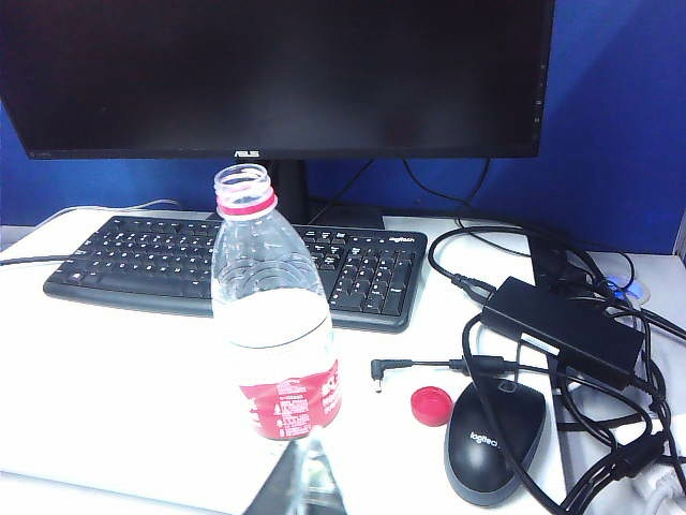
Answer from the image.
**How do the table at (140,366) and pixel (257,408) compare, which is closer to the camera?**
pixel (257,408)

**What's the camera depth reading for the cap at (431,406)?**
39.3cm

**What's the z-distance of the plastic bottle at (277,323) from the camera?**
29.1cm

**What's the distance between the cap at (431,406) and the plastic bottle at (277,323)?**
17.0cm

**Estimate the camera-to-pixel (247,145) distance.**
54.6cm

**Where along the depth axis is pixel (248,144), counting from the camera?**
54.5cm

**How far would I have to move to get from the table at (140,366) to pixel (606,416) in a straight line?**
43.9cm

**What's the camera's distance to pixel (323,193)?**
72.3cm

